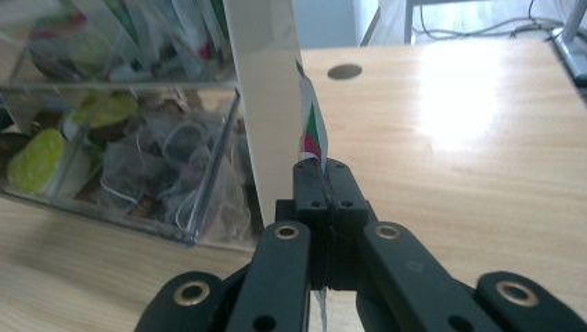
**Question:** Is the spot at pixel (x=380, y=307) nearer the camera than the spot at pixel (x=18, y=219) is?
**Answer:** yes

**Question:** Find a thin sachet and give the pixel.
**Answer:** (x=312, y=134)

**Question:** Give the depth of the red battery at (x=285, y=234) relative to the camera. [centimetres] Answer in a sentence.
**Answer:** There isn't a red battery in this view.

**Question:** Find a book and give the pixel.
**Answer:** I don't see a book.

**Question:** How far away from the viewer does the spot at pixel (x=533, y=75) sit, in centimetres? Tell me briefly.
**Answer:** Close to 33.8 cm.

